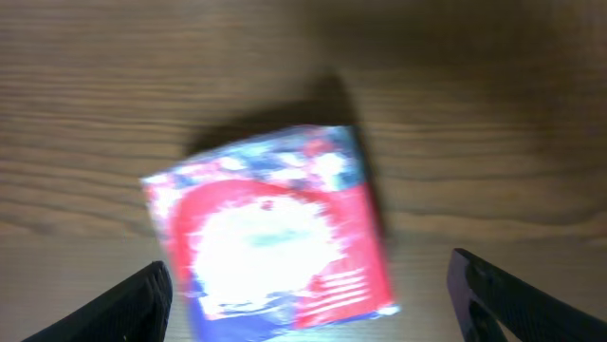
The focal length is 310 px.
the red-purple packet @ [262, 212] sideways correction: 2 cm to the left
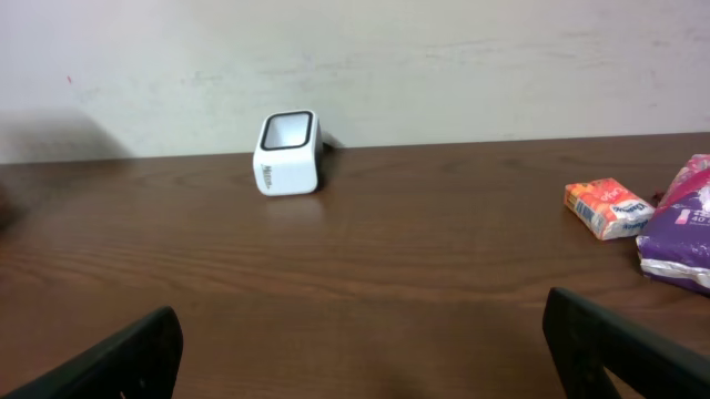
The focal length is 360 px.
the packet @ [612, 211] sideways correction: 25 cm to the right
